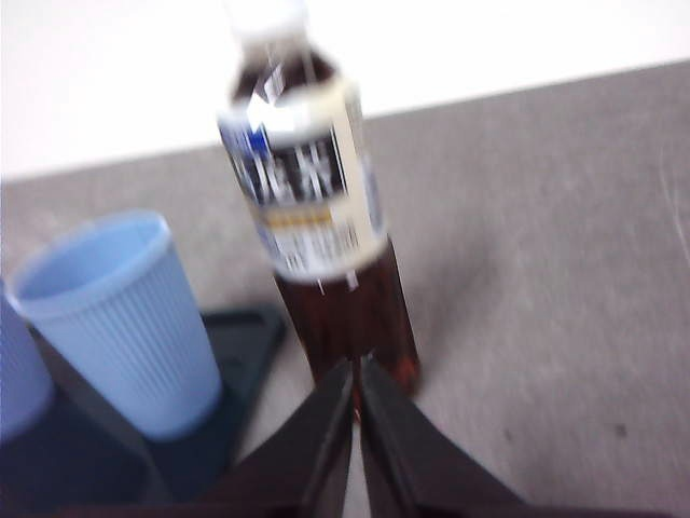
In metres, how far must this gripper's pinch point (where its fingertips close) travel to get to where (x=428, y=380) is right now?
0.169

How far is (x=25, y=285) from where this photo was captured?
25.2 centimetres

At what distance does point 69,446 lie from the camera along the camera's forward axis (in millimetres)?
292

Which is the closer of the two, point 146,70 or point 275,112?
point 275,112

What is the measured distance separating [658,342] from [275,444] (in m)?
0.262

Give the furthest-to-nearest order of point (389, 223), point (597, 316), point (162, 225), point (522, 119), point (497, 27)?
1. point (497, 27)
2. point (522, 119)
3. point (389, 223)
4. point (597, 316)
5. point (162, 225)

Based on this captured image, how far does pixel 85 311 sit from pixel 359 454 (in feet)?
0.496

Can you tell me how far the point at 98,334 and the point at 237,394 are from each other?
9.3 centimetres

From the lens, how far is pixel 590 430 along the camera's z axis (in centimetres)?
23.6

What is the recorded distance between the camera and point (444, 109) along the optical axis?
0.648m

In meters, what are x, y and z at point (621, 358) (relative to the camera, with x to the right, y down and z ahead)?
(0.146, 0.055, 0.266)

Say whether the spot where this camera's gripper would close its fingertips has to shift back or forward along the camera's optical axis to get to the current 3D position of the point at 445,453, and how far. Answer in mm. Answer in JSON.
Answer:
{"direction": "back", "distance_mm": 45}

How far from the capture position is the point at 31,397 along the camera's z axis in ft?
1.048

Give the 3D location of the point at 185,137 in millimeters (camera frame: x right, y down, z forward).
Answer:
(-255, -182, 742)

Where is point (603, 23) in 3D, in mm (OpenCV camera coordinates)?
(304, -285, 593)

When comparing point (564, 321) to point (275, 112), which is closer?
point (275, 112)

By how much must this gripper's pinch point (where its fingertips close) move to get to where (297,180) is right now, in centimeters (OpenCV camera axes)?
(-2.1, -5.7, 5.3)

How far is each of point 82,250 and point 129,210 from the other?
1.081ft

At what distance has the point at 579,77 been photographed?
63.3 cm

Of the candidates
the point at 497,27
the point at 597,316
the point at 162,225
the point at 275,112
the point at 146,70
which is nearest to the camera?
the point at 275,112

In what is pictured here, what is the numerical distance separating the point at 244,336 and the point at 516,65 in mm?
510

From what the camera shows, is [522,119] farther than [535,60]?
No

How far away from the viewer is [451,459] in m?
0.076

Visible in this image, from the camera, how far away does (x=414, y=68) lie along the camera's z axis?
64.8 cm

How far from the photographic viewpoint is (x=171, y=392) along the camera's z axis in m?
0.270

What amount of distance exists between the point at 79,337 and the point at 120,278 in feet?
0.117

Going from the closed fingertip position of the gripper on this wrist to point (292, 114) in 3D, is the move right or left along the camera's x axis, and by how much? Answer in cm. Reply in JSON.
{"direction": "left", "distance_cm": 2.2}
